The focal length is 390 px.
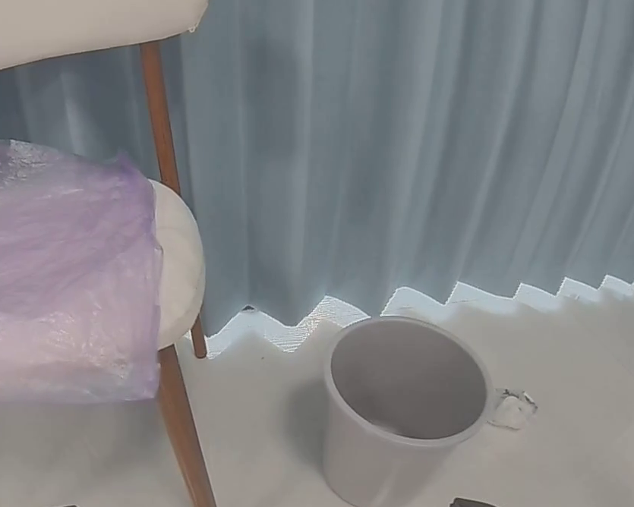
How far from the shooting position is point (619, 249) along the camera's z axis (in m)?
1.098

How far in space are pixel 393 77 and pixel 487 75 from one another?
220mm

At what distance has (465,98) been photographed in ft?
2.686

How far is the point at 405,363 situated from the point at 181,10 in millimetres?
614

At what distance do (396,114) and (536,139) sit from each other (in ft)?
1.245

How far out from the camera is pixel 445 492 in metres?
0.625

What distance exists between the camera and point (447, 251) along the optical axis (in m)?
1.007

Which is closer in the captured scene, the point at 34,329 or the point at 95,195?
the point at 34,329

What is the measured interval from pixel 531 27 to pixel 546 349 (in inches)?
30.27

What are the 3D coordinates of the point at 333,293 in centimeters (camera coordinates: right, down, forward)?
(4.2, 9.7, 96.3)

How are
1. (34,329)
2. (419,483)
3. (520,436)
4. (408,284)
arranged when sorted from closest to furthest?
(34,329) → (419,483) → (520,436) → (408,284)

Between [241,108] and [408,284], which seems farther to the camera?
[408,284]

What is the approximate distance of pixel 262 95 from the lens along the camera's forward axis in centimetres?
69.0

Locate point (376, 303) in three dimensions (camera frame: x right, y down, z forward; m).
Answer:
(0.150, 0.124, 0.986)

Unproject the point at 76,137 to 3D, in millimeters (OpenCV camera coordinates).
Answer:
(-382, -202, 565)

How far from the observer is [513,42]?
28.69 inches

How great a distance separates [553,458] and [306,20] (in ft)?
3.061

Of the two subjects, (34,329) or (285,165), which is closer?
(34,329)

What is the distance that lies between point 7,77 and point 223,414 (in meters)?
0.751

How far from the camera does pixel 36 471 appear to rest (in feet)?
1.756

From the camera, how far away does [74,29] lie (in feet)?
1.338

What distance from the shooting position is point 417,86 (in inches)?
28.24

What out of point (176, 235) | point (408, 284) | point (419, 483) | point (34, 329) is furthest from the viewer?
point (408, 284)
